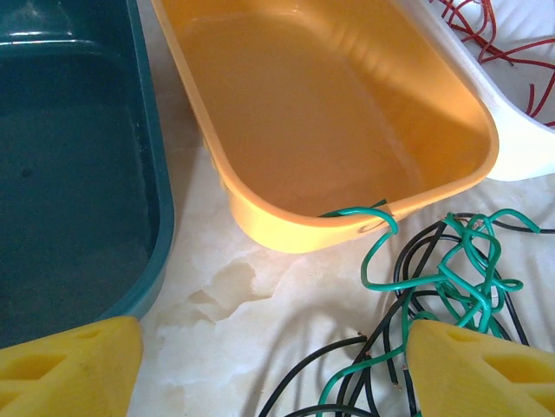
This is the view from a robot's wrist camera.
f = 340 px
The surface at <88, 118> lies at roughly 229 millimetres from the camera.
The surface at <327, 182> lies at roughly 234 millimetres from the camera.
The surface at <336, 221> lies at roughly 147 millimetres from the camera.
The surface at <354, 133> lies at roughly 258 millimetres from the camera.
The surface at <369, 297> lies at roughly 203 millimetres from the camera.
